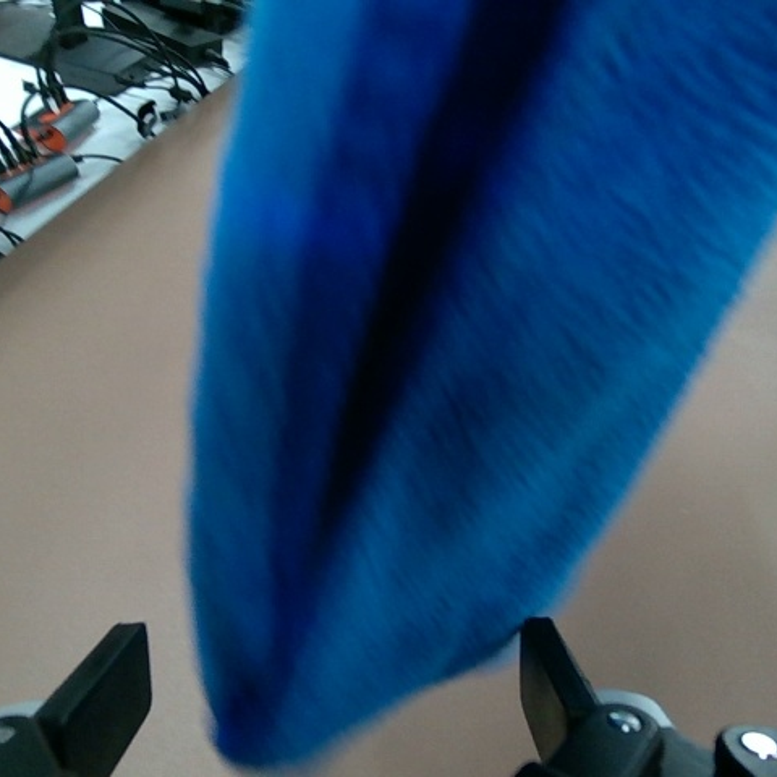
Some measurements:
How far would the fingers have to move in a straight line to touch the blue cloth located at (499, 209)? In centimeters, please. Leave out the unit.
11.7
